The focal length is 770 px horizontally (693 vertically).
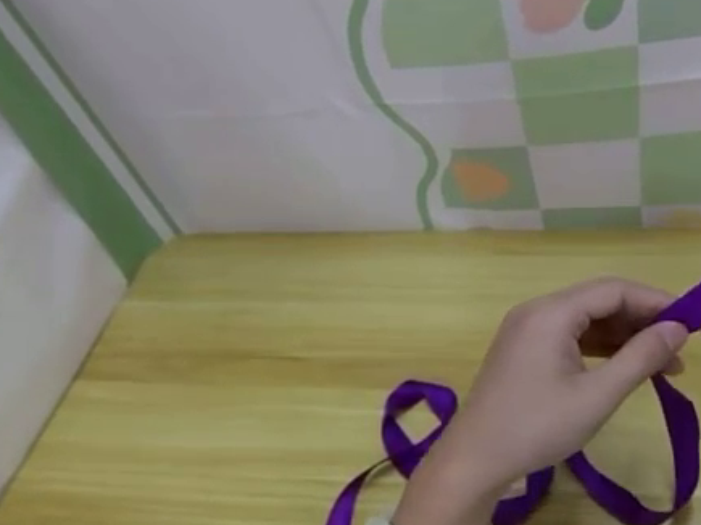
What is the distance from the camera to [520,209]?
2.123ft

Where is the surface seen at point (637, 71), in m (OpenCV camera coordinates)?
(0.193, -0.144, 0.496)

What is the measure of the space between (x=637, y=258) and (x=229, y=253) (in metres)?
0.371

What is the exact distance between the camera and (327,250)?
72.3 centimetres

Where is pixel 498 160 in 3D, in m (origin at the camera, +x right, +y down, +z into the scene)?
(0.116, -0.090, 0.596)

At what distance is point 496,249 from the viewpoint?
2.205ft

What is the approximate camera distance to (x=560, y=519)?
47.1 centimetres

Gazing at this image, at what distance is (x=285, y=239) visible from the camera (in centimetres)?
75.1

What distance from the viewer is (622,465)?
48.2 centimetres

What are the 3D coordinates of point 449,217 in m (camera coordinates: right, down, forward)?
(0.089, -0.046, 0.690)

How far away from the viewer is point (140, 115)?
0.656 m

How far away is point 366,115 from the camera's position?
0.589 meters

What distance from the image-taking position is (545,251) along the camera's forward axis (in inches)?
25.84

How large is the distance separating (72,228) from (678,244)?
0.492 metres

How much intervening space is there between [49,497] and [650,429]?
0.429 metres
